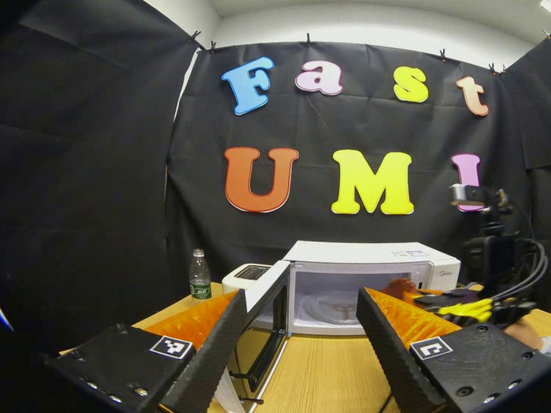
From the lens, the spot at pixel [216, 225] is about 36.1 in away.
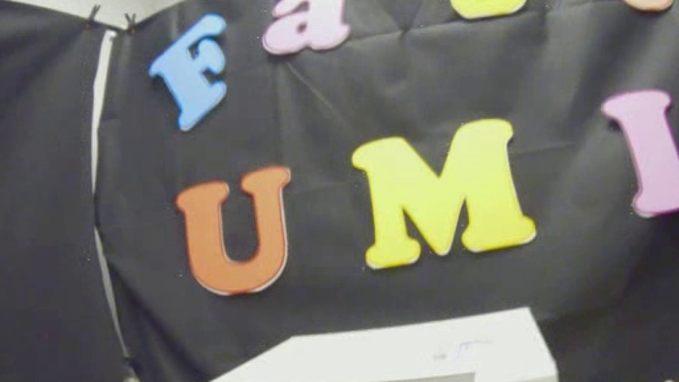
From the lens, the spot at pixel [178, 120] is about 40.6 in away.
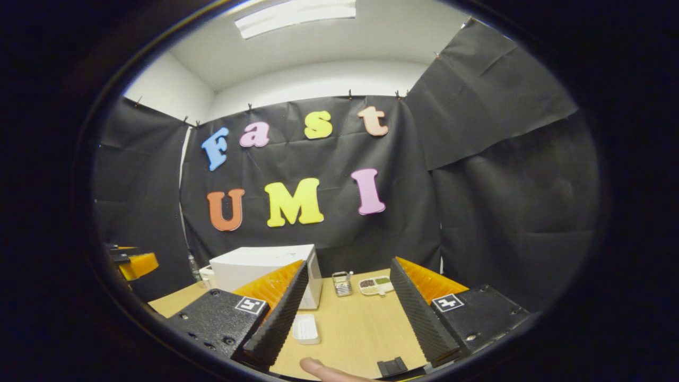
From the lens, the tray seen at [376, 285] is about 27.1 in away.
